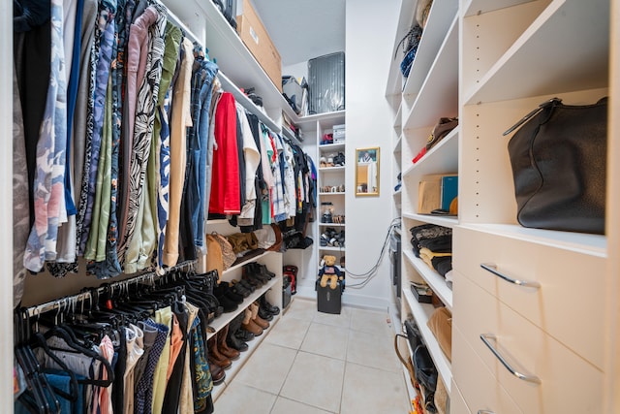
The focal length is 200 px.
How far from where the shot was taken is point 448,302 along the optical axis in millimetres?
677

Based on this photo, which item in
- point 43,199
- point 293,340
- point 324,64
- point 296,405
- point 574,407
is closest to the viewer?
point 574,407

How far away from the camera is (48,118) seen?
1.33 feet

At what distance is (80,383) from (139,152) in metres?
0.63

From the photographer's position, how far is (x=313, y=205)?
94.0 inches

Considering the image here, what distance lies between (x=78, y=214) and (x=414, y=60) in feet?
5.03

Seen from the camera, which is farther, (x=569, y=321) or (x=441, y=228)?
(x=441, y=228)

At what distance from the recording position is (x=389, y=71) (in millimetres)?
1723

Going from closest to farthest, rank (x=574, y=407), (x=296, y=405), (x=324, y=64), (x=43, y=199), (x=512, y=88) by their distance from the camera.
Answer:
(x=574, y=407)
(x=43, y=199)
(x=512, y=88)
(x=296, y=405)
(x=324, y=64)

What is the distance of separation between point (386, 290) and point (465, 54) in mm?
2019

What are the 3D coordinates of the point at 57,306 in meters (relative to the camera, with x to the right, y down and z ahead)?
(-0.78, 0.31, 0.61)

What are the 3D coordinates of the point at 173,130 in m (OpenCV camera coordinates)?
(-0.50, -0.28, 0.71)

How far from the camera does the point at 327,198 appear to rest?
256 centimetres

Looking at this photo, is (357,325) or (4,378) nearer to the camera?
(4,378)

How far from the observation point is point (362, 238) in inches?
83.0

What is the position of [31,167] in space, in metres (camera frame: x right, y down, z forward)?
(-0.58, -0.08, 0.41)

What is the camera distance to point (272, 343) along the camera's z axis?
1.57 metres

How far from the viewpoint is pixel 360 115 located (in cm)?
209

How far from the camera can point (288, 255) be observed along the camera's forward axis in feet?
8.66

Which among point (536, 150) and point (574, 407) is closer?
point (574, 407)

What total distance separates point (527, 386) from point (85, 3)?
1.24 m

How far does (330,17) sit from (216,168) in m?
2.26

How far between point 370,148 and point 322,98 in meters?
0.91
